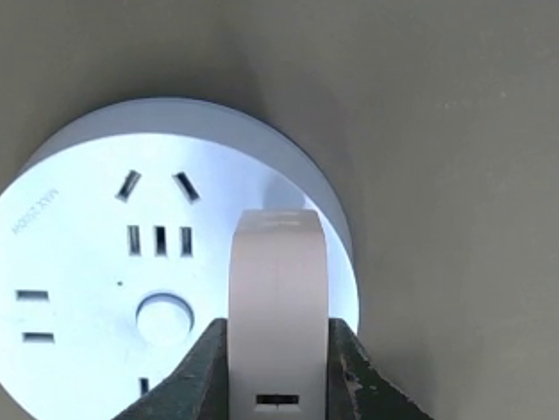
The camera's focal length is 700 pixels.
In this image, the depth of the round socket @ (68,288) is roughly 17.6 centimeters.
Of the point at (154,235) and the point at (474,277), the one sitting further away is the point at (474,277).
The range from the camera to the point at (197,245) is 17.0 centimeters.
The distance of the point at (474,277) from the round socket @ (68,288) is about 11.4 centimeters.
